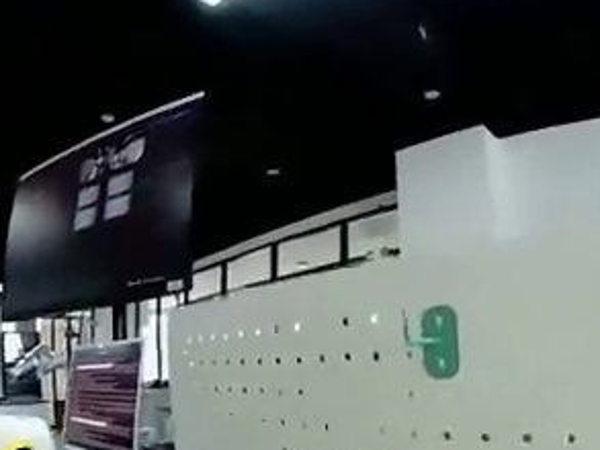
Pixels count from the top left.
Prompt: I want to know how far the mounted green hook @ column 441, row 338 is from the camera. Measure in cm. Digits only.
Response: 24.4

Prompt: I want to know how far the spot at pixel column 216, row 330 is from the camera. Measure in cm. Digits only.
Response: 42.4

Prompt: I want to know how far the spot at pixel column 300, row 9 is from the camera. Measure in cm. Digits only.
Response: 234.4

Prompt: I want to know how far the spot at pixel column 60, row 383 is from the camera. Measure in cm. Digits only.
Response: 416.1

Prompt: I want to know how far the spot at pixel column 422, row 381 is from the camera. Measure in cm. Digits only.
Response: 24.7

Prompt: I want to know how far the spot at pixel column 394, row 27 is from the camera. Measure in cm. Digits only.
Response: 239.0

